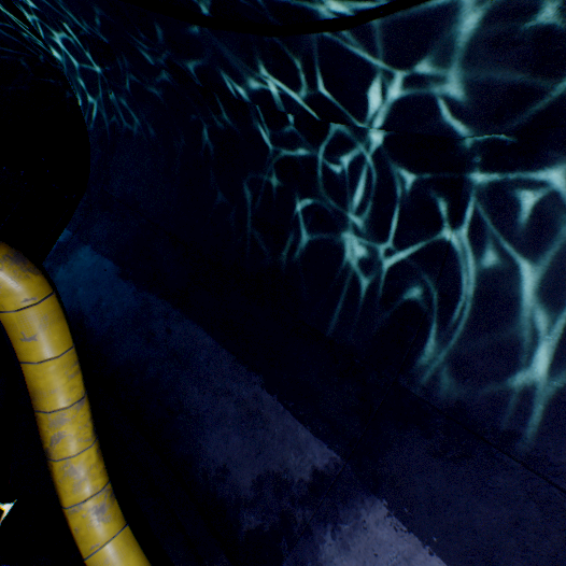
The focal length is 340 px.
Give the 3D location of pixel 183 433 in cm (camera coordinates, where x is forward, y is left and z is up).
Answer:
(455, 134, -201)

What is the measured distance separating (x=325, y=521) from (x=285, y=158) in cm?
377

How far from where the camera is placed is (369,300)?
12.2 feet

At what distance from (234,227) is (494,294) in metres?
3.32

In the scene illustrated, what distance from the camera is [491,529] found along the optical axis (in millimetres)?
2558

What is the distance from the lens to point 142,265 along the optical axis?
5.55m

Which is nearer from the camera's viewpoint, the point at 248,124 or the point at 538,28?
the point at 538,28

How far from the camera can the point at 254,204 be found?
459 cm

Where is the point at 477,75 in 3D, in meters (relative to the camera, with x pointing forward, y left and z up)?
(1.83, -1.00, 1.08)

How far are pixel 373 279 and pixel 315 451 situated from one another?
6.34ft

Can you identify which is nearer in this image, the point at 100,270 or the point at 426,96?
the point at 426,96

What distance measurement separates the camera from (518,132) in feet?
6.93

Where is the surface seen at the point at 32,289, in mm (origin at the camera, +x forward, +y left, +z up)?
(2432, 1826, -52)

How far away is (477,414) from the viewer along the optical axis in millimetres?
2870

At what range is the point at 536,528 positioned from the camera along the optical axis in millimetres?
2400

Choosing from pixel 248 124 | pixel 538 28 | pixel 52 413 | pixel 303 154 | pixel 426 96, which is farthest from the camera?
pixel 248 124

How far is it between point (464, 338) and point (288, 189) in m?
2.42

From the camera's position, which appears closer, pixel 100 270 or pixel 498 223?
pixel 498 223

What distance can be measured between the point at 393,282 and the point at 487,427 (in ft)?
4.73

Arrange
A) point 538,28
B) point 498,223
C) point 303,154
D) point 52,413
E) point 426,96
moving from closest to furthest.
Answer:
point 538,28 < point 426,96 < point 498,223 < point 52,413 < point 303,154

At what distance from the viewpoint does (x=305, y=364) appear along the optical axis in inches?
162

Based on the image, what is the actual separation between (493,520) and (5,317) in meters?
3.84

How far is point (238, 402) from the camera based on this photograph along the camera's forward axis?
4393mm
